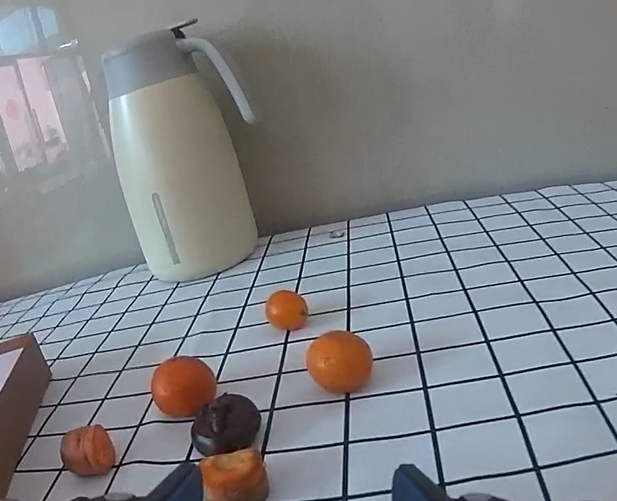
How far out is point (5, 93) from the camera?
0.616 m

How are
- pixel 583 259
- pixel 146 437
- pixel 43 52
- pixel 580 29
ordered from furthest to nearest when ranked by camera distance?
1. pixel 43 52
2. pixel 580 29
3. pixel 583 259
4. pixel 146 437

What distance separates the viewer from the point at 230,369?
0.367 m

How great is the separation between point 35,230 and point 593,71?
30.44 inches

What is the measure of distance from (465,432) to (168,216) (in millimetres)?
381

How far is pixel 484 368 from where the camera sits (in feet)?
0.978

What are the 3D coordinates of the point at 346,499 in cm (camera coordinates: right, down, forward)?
(1.9, 11.6, 22.4)

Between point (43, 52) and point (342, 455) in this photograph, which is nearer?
point (342, 455)

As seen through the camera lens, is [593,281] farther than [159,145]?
No

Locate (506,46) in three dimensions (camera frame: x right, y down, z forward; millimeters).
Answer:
(232, -252, 559)

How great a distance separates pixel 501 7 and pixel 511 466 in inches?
20.84

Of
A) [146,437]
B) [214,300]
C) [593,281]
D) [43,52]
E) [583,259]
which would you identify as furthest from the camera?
[43,52]

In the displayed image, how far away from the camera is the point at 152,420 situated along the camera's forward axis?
0.322 meters

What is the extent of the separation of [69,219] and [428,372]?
1.824 ft

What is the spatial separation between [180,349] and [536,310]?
280 millimetres

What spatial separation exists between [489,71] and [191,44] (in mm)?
337

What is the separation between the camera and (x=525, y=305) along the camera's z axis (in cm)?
35.6

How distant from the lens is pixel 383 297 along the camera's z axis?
0.417 meters

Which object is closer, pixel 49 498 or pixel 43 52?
pixel 49 498

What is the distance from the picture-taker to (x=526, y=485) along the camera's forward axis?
204 mm

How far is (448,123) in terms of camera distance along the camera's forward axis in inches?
23.49

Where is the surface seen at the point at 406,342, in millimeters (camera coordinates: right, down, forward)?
(67, 61, 346)

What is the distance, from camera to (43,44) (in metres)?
0.593
